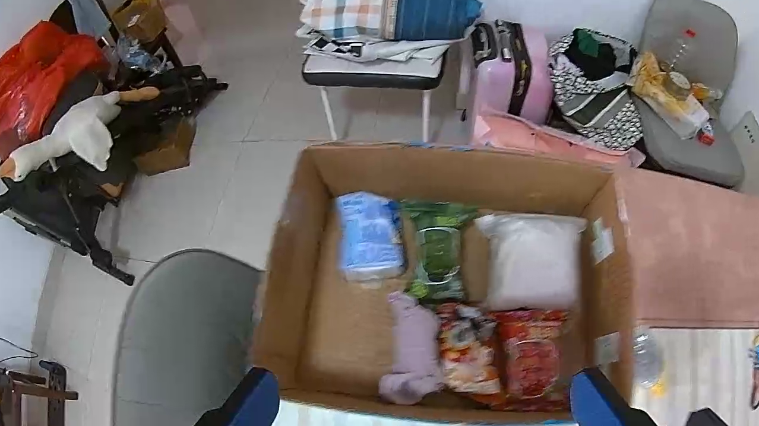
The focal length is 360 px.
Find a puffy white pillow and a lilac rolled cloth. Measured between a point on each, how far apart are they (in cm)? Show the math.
Puffy white pillow: at (531, 261), depth ≈ 34.0 cm
Lilac rolled cloth: at (412, 356), depth ≈ 33.2 cm
Difference across the image ≈ 14.5 cm
Depth difference = 34.0 - 33.2 = 0.8 cm
Total distance = √(difference across the image² + depth difference²) = √(14.5² + 0.8²) = 14.5 cm
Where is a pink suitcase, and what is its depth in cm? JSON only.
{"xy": [503, 75], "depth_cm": 83.3}
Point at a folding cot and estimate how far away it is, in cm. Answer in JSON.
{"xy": [375, 69], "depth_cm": 89.3}
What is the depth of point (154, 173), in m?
1.296
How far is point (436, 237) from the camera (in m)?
0.360
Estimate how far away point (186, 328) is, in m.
0.324
